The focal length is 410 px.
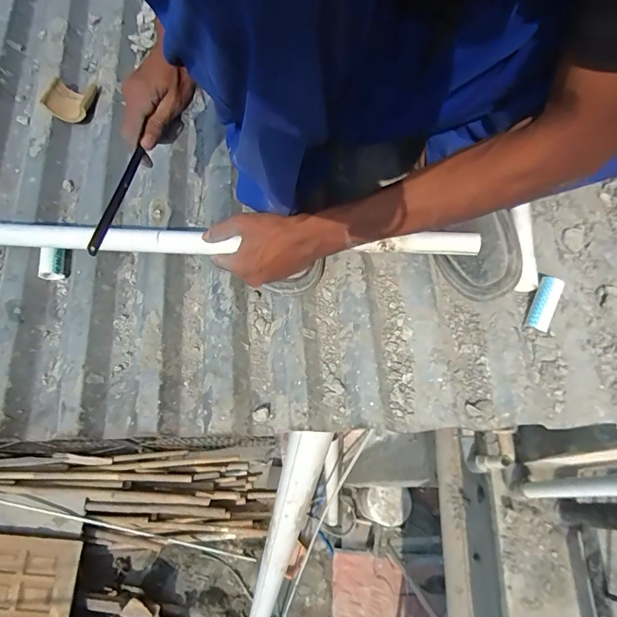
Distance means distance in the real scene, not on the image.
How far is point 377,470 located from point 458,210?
6.357 feet

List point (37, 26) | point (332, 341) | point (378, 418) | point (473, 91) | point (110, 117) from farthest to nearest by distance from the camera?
point (37, 26) > point (110, 117) > point (332, 341) > point (378, 418) > point (473, 91)

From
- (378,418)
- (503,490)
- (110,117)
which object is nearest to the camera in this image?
(378,418)

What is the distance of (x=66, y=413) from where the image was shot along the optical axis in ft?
1.47

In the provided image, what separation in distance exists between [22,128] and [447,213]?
61.8 cm

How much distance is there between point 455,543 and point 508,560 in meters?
0.31

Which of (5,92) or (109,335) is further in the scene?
(5,92)

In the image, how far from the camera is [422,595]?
2312 mm

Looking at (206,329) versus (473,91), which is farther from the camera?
(206,329)

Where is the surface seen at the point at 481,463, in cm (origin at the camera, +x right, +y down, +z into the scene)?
(31.6, 28.3, 74.9)

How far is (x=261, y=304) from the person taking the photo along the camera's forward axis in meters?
0.52

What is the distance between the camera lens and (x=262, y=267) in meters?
0.42

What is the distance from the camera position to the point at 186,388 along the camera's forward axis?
1.595 ft

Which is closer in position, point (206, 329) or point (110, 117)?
point (206, 329)

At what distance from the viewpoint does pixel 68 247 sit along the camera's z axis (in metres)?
0.52

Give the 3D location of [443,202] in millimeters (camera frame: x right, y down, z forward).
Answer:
(111, -87, 335)

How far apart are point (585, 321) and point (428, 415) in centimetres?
23.1

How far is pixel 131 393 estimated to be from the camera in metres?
0.47

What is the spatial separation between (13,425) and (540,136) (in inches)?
22.40

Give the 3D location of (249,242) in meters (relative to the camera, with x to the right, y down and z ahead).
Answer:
(-0.059, -0.067, 0.414)

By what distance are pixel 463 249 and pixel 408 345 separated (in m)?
0.13

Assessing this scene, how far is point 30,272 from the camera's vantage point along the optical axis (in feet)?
1.64

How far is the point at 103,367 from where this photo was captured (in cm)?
48.2
